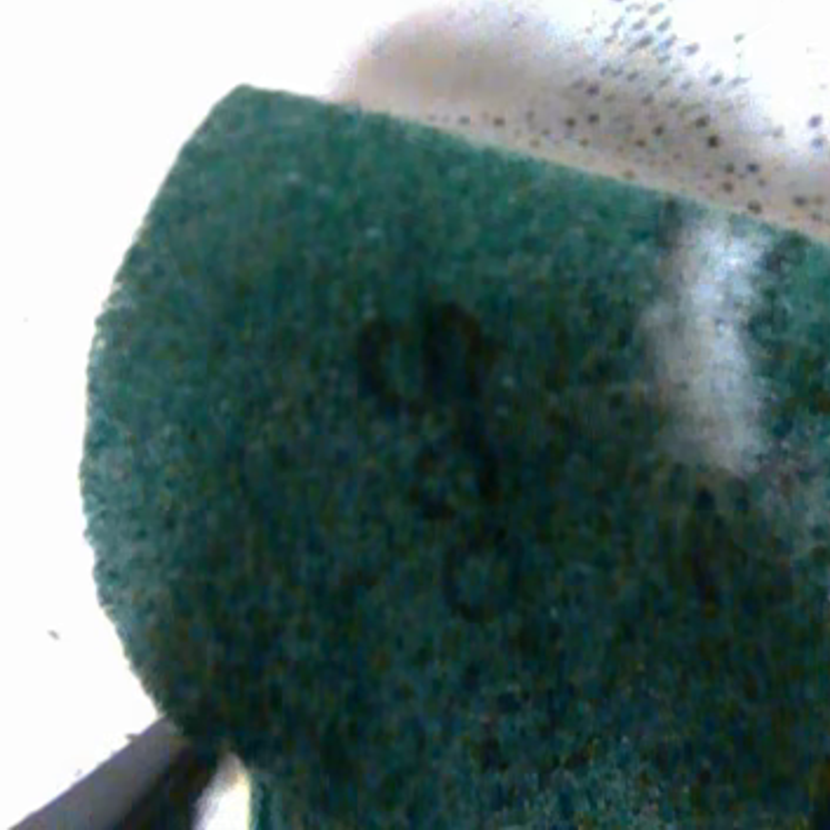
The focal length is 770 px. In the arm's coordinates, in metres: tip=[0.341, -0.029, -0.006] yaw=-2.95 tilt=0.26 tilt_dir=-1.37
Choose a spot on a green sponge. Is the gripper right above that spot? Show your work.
Green sponge: at (532, 525)
Spot straight below the gripper: (501, 667)
Offset right in the image ≈ 0.004 m
Offset up in the image ≈ 0.029 m
Image right, in the arm's axes = (cos(yaw), sin(yaw)) = (cos(-2.95), sin(-2.95)) = (-0.982, -0.190)
Image up, in the arm's axes = (-sin(yaw), cos(yaw)) = (0.190, -0.982)
Move = offset right * image right + offset up * image up = 0.004 * (-0.982, -0.190) + 0.029 * (0.190, -0.982) = (0.002, -0.029) m
Goal = tip + move = (0.341, -0.029) + (0.002, -0.029) = (0.343, -0.058) m
Distance to move = sqrt(0.002^2 + (-0.029)^2) = 0.029 m
Lined up (within 0.02 m)? 0.029 >= 0.02, so no
